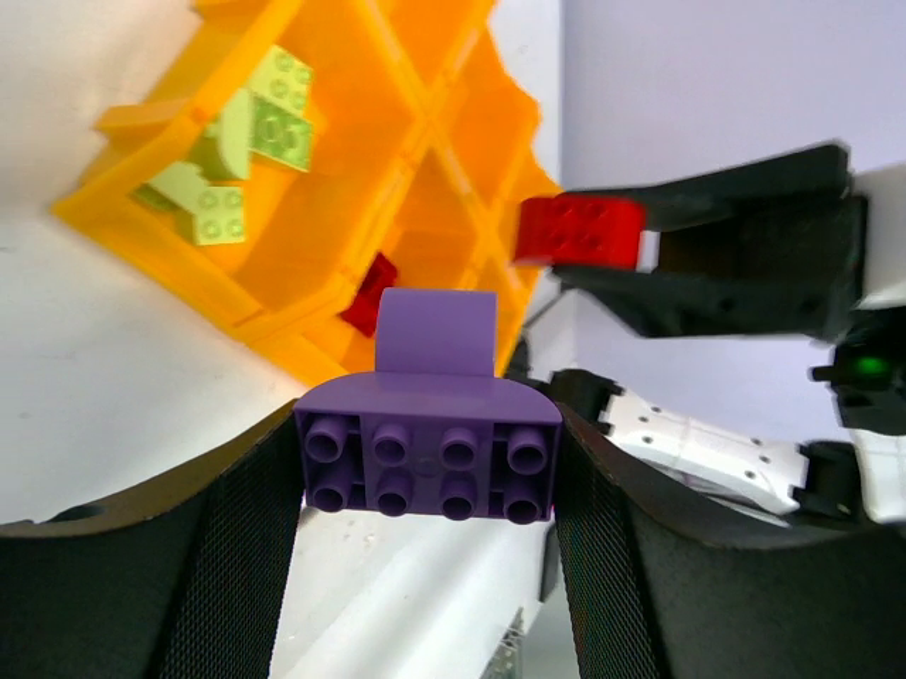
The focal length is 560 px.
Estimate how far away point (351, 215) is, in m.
0.33
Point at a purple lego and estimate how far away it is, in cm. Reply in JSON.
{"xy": [426, 434], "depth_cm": 12.5}
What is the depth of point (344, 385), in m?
0.14
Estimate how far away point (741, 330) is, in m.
0.25
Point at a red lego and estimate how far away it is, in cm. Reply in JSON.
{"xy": [568, 227], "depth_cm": 26.0}
